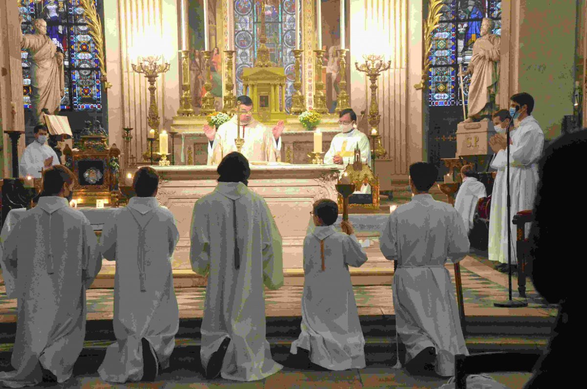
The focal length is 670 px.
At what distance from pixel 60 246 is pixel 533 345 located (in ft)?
11.7

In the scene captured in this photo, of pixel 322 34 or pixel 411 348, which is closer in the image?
pixel 411 348

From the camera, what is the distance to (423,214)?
4602mm

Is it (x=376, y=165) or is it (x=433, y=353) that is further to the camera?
(x=376, y=165)

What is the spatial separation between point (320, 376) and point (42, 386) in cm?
190

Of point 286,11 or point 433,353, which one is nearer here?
point 433,353

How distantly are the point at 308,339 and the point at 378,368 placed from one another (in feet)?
1.90

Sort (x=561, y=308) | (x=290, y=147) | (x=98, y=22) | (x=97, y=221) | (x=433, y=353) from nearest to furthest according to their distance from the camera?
(x=561, y=308) → (x=433, y=353) → (x=97, y=221) → (x=290, y=147) → (x=98, y=22)

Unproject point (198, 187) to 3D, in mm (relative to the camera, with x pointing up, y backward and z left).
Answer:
(83, -8039, 1142)

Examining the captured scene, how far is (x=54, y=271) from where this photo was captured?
4.69 m

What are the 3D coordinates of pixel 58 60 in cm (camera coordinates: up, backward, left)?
(325, -1623, 571)

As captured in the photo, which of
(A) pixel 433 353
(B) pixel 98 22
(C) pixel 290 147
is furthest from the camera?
(B) pixel 98 22

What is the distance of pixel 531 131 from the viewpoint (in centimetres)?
717

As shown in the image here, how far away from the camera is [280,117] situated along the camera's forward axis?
1335cm

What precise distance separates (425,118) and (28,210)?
1416 cm

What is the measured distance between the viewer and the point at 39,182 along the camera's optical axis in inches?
261

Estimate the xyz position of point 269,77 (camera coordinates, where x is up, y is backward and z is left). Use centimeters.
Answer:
(227, -1291, 46)

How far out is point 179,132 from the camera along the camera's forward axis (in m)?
14.1

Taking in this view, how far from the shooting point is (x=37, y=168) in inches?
432

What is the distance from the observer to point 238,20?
15836 millimetres

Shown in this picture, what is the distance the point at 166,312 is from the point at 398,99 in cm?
1138

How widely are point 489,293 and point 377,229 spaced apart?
4.92 feet

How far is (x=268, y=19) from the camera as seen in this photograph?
15.8m
